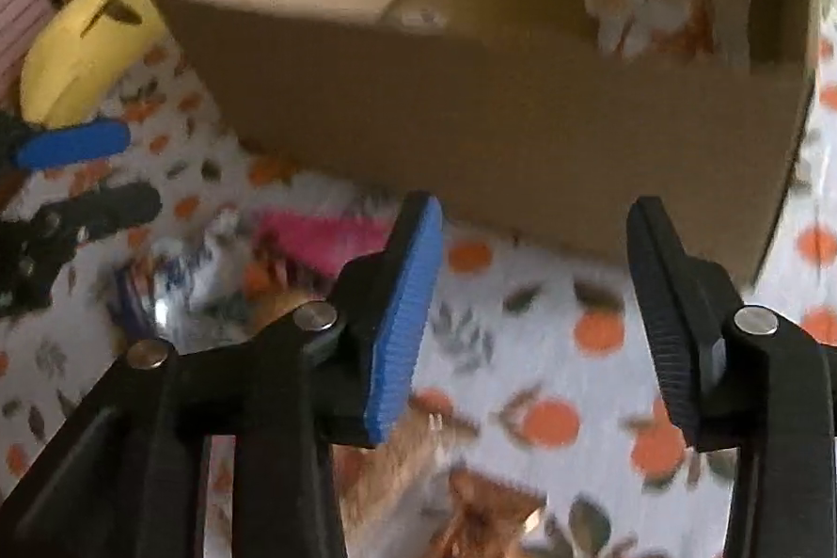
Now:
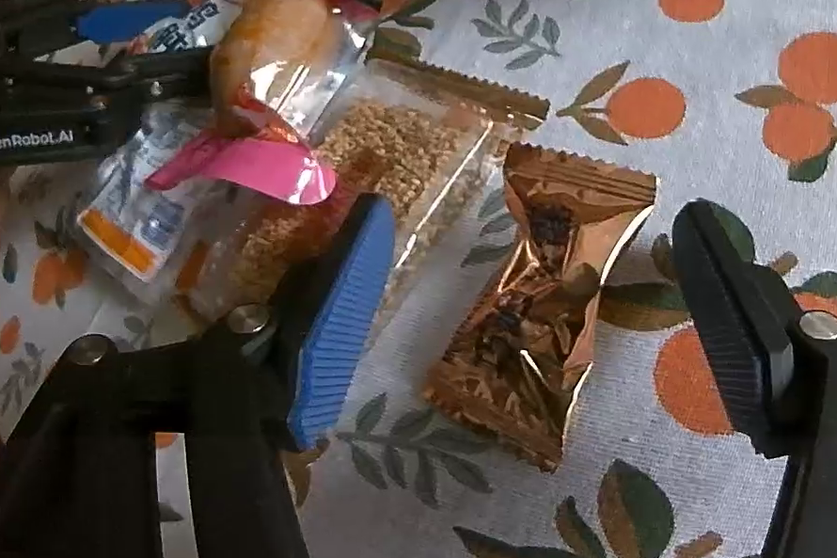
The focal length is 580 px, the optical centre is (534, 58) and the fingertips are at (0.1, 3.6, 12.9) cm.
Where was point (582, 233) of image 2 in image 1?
[495, 525]
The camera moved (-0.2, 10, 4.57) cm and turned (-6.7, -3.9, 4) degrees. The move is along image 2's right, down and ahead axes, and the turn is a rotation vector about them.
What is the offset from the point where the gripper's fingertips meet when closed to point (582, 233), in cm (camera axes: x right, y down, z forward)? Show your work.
Match in image 1: (495, 525)
Lens distortion: too large to triangulate
Estimated depth ~ 11.4 cm
Right of the camera ~ 1.0 cm
Down from the camera ~ 3.6 cm
From the fingertips = (right, down, depth) - fingertips = (1.0, 3.6, 11.4) - (0.1, 3.6, 12.9) = (0.9, 0.0, -1.5) cm
Between the fingers? yes
